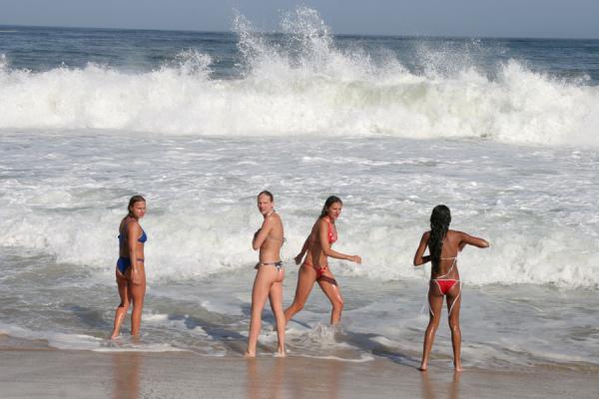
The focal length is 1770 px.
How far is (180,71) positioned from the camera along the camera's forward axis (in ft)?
172

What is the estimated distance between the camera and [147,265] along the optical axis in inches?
808

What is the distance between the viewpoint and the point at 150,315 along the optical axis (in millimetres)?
16750

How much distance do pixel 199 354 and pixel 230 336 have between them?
135 centimetres

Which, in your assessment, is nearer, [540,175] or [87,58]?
[540,175]

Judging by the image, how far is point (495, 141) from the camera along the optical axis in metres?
40.4

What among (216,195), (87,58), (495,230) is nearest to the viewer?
(495,230)

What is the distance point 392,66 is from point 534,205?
28.3 meters

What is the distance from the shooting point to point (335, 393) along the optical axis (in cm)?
1202

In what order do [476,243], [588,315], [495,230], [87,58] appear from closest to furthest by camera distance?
1. [476,243]
2. [588,315]
3. [495,230]
4. [87,58]

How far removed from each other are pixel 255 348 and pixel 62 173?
50.6 ft

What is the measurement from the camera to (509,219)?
75.8ft

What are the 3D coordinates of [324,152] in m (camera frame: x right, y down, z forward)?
(0.50, -0.93, 34.81)

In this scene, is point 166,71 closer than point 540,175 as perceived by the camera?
No

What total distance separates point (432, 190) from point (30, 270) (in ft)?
28.6

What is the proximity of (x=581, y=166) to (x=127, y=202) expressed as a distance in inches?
392

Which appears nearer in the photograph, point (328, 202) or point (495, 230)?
point (328, 202)

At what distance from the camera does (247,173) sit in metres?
29.6

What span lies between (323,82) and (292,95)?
5.91 feet

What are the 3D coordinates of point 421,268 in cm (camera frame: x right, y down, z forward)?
(139, 79, 2022)

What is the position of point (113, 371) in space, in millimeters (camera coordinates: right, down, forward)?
(-1336, 1235, 12719)

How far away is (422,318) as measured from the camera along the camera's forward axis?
54.6 feet

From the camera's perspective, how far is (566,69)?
73.1 metres
